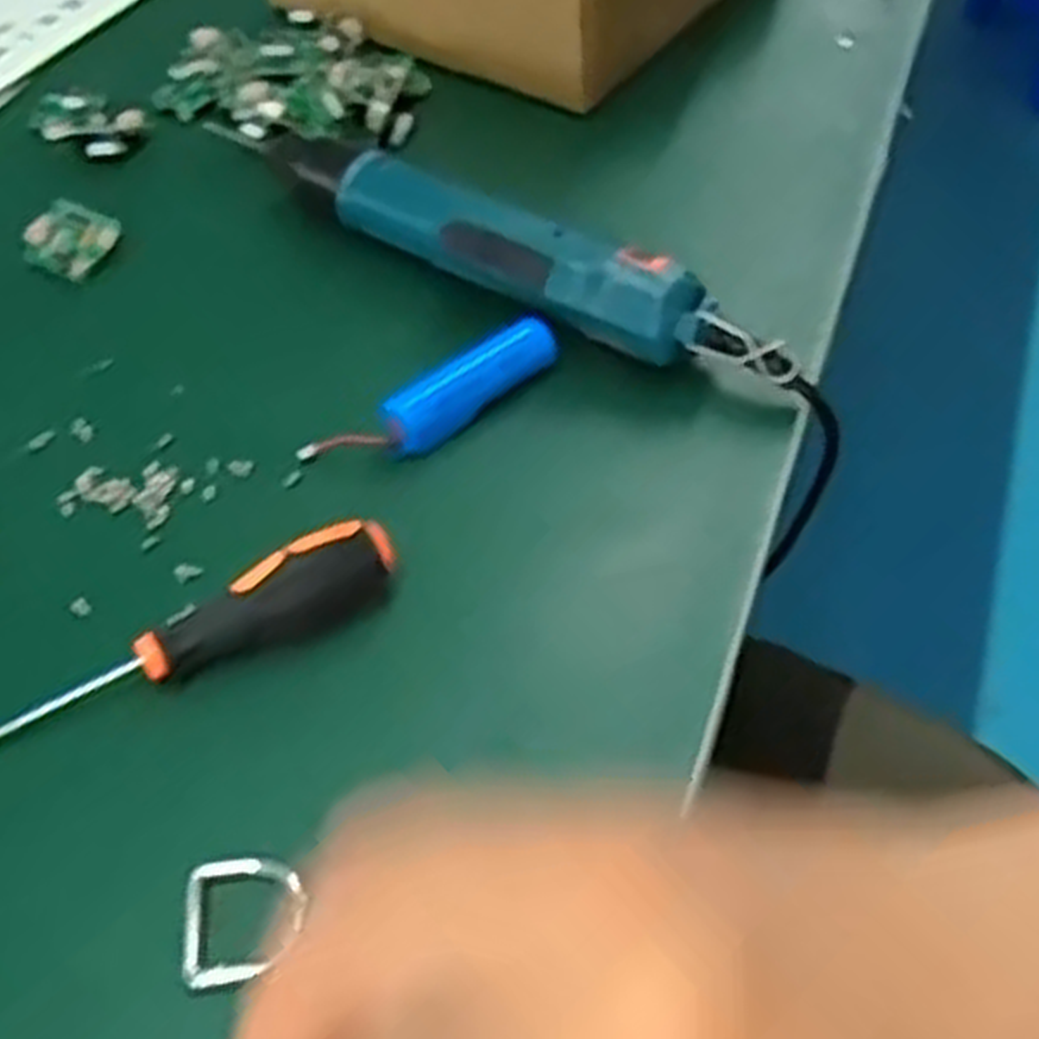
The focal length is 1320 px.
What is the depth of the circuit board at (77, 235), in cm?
52.7
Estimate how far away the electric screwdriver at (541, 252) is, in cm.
49.4
